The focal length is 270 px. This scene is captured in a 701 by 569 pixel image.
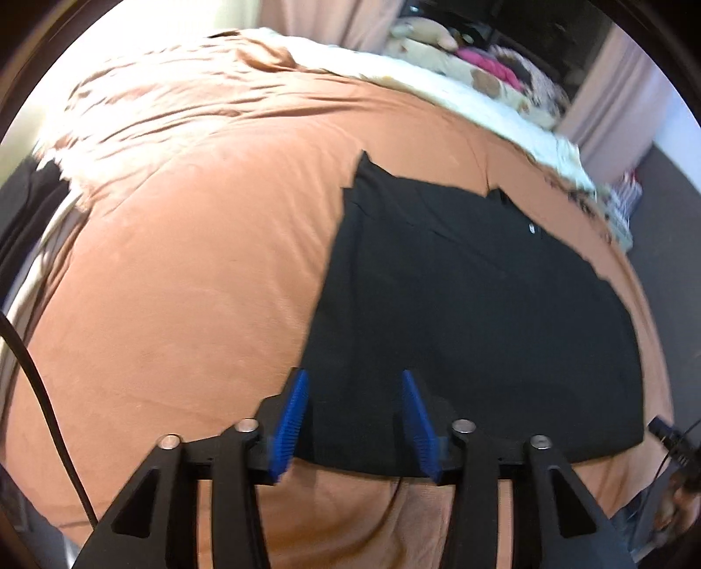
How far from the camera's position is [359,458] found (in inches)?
5.84

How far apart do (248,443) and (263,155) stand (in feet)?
1.099

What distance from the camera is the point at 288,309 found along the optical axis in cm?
19.4

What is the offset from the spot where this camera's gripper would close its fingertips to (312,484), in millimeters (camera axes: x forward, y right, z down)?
(5, -24, 73)

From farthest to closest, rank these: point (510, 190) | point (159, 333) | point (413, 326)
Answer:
point (510, 190)
point (413, 326)
point (159, 333)

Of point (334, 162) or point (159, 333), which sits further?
point (334, 162)

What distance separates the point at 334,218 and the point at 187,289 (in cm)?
15.2

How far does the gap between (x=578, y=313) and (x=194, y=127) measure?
63.6cm

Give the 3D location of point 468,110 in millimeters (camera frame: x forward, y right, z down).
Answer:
(652, 369, -623)

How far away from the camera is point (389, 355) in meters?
0.188

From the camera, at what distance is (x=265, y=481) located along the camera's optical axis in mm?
61

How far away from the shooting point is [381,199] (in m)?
0.275

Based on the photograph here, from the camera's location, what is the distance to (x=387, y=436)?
158 mm

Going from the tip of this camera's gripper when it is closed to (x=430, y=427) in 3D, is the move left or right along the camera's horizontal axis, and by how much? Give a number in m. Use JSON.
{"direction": "right", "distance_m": 0.024}

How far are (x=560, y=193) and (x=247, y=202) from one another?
0.820 metres

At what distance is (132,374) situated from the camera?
135 millimetres

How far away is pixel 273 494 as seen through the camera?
12.6cm

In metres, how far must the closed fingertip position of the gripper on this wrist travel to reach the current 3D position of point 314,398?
0.047

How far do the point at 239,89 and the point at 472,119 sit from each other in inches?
26.59

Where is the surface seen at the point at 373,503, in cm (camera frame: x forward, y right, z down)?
(13.6, 1.2, 12.4)

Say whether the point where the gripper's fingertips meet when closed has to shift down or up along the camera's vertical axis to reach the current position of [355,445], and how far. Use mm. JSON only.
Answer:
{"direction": "down", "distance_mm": 53}

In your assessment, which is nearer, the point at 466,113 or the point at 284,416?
the point at 284,416

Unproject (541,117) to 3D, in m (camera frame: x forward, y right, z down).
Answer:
(1.028, 1.115, -1.102)

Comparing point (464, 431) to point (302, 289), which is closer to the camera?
point (464, 431)

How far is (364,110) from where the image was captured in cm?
46.8

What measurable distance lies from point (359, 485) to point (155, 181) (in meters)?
0.360

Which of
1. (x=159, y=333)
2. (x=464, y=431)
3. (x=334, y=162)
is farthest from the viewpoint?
(x=334, y=162)
